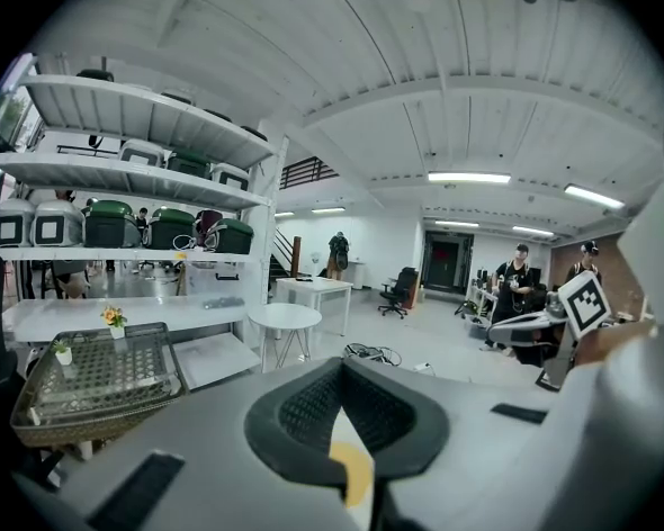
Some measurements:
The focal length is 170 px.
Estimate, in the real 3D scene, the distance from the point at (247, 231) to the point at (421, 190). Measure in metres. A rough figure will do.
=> 3.9
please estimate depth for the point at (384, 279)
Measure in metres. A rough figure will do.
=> 4.5
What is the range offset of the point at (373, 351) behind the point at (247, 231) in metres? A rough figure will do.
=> 0.5
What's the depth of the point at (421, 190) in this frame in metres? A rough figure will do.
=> 3.5
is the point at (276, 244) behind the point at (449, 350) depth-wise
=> yes
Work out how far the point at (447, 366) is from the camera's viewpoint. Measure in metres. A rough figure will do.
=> 1.6
